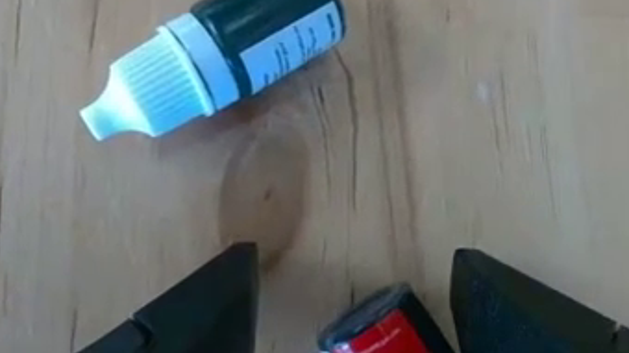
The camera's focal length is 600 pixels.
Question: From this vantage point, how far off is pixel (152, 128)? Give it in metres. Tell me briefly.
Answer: The depth of pixel (152, 128) is 0.102 m.

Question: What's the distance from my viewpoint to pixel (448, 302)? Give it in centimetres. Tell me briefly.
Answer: Along the camera's viewing axis, pixel (448, 302) is 11.6 cm out.

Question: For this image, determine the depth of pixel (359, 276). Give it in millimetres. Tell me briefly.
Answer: Pixel (359, 276) lies at roughly 114 mm from the camera.

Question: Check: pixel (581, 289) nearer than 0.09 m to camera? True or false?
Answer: False

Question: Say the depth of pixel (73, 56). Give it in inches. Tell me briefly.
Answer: Seen from the camera, pixel (73, 56) lies at a depth of 4.4 in.

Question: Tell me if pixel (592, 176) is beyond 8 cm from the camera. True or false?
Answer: True

